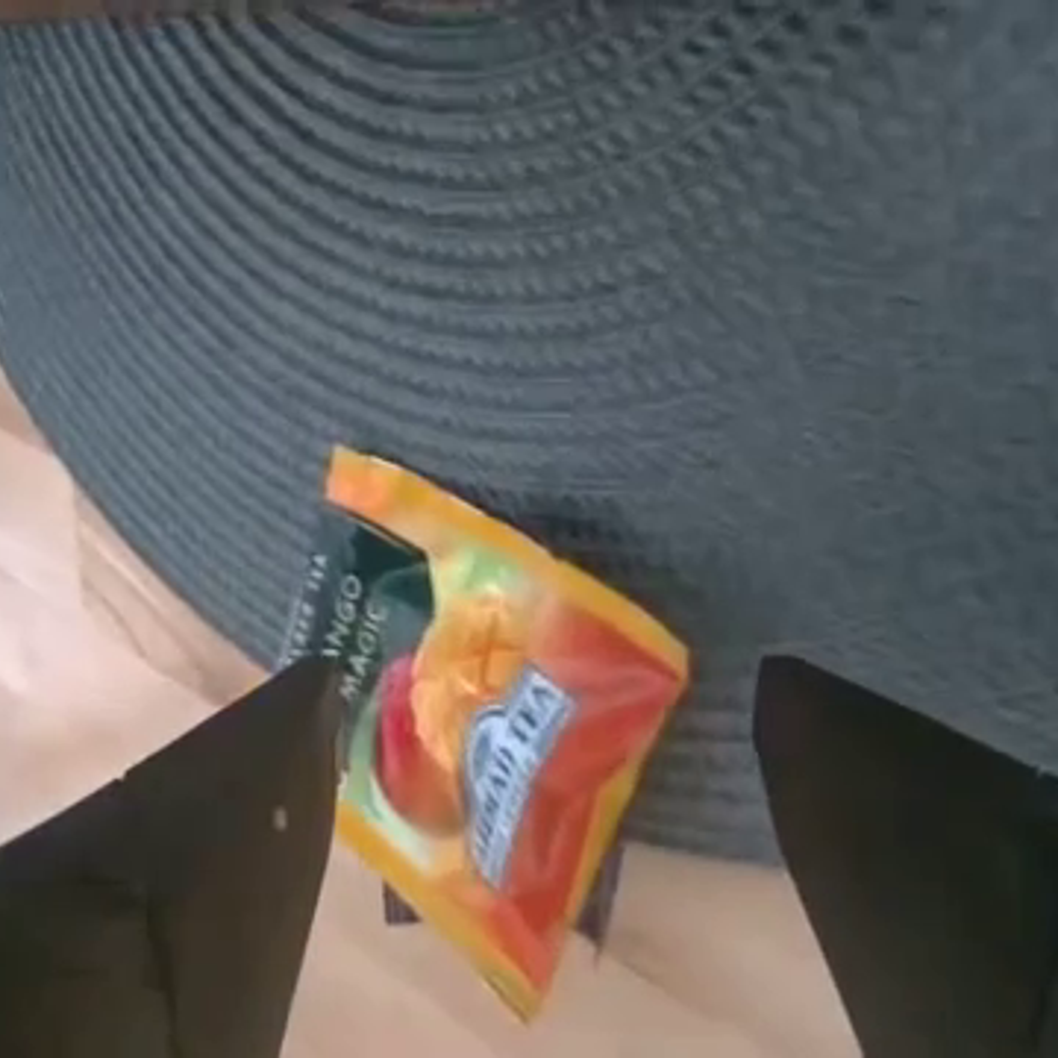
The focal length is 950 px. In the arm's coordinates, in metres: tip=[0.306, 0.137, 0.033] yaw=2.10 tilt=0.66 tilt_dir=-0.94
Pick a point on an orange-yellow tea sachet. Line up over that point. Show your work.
Orange-yellow tea sachet: at (512, 674)
Spot straight below the gripper: (706, 577)
Offset right in the image ≈ -0.022 m
Offset up in the image ≈ -0.016 m
Image right, in the arm's axes = (cos(yaw), sin(yaw)) = (cos(2.10), sin(2.10)) = (-0.505, 0.863)
Image up, in the arm's axes = (-sin(yaw), cos(yaw)) = (-0.863, -0.505)
Move = offset right * image right + offset up * image up = -0.022 * (-0.505, 0.863) + (-0.016) * (-0.863, -0.505) = (0.025, -0.011) m
Goal = tip + move = (0.306, 0.137) + (0.025, -0.011) = (0.331, 0.126) m
Distance to move = sqrt(0.025^2 + (-0.011)^2) = 0.027 m
Already lined up (within 0.02 m)? 0.027 >= 0.02, so no
